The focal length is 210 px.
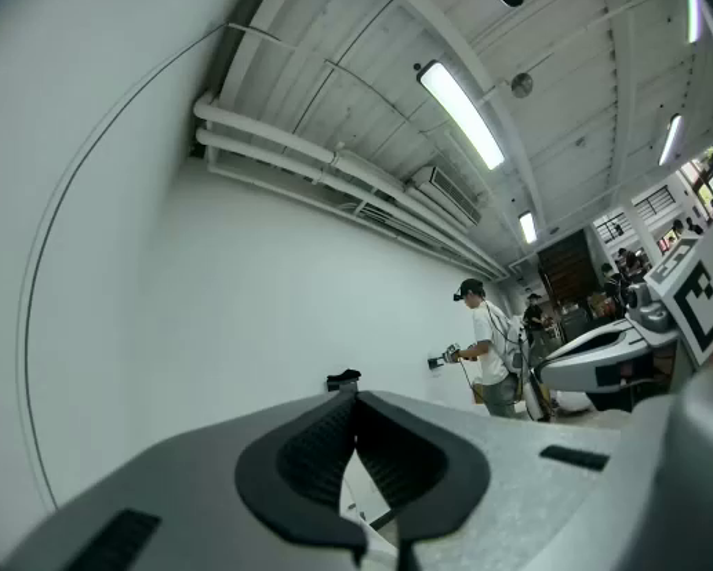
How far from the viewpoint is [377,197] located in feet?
6.307

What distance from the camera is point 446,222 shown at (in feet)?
8.331

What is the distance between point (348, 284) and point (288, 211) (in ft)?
2.640

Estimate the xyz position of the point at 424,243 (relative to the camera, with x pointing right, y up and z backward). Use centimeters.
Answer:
(101.7, 63.7, -302.5)

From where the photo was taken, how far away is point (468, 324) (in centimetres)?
307.2

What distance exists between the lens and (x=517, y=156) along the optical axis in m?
1.872

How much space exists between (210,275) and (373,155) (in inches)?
71.16

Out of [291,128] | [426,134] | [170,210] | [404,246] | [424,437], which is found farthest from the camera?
[404,246]

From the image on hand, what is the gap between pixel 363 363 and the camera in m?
1.468

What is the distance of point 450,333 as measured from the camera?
100.31 inches

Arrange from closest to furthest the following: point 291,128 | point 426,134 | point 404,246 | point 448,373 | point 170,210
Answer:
point 170,210 → point 291,128 → point 426,134 → point 448,373 → point 404,246

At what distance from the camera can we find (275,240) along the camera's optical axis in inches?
57.22

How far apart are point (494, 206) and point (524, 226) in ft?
2.286

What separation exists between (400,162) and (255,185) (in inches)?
57.69

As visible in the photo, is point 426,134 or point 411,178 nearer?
point 426,134

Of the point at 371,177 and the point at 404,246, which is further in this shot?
the point at 404,246

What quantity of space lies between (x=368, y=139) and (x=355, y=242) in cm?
99.5

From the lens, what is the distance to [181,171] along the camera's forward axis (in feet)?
3.764

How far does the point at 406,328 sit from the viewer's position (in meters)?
1.976

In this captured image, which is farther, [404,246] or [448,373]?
[404,246]

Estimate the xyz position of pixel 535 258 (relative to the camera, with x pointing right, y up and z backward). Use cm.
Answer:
(480.2, 74.3, -456.7)

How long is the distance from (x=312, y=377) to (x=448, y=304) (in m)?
2.378

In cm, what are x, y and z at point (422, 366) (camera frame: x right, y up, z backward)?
(64.3, -78.2, -189.0)
